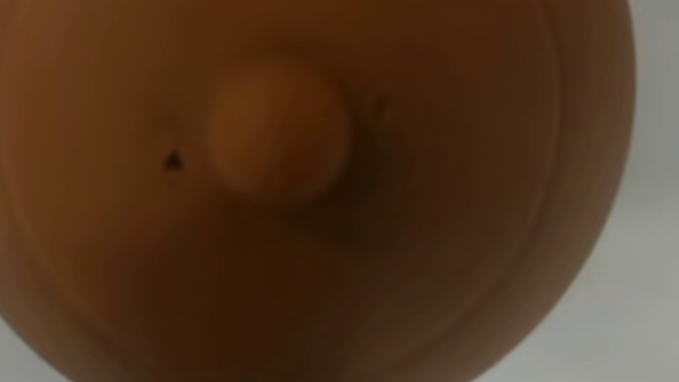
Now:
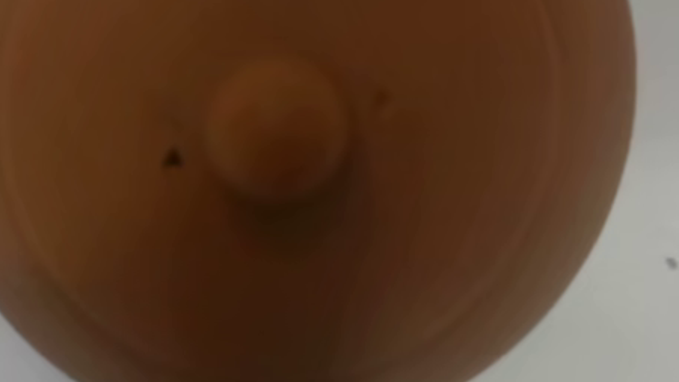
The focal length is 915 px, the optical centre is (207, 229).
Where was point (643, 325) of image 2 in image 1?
out of view
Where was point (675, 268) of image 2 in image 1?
out of view
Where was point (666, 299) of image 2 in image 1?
out of view
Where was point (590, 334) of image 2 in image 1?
out of view
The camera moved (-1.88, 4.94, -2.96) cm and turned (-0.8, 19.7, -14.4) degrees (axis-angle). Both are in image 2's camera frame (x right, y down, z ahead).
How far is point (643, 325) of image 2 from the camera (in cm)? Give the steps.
In image 1: out of view, so can't triangulate
Depth: about 25.3 cm
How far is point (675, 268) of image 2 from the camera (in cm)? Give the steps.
In image 1: out of view, so can't triangulate
Depth: about 23.8 cm
